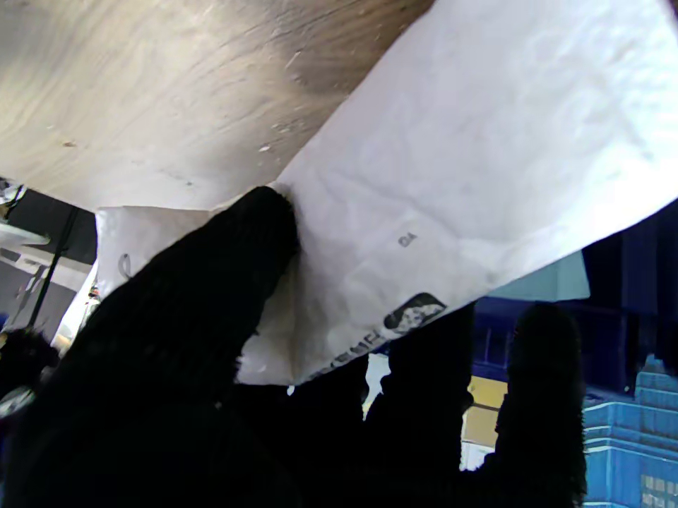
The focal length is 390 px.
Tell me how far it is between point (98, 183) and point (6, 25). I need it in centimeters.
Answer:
Point (98, 183) and point (6, 25) sit about 31.4 centimeters from each other.
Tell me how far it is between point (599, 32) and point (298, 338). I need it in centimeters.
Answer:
Point (599, 32) and point (298, 338) sit about 8.9 centimeters from each other.
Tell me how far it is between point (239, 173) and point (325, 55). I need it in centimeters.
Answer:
Point (239, 173) and point (325, 55) sit about 20.3 centimeters from each other.
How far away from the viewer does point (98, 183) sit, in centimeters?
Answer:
The depth of point (98, 183) is 52.8 centimeters.
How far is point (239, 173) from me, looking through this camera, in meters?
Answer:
From the lens, point (239, 173) is about 0.391 meters away.
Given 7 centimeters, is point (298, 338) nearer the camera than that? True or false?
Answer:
False
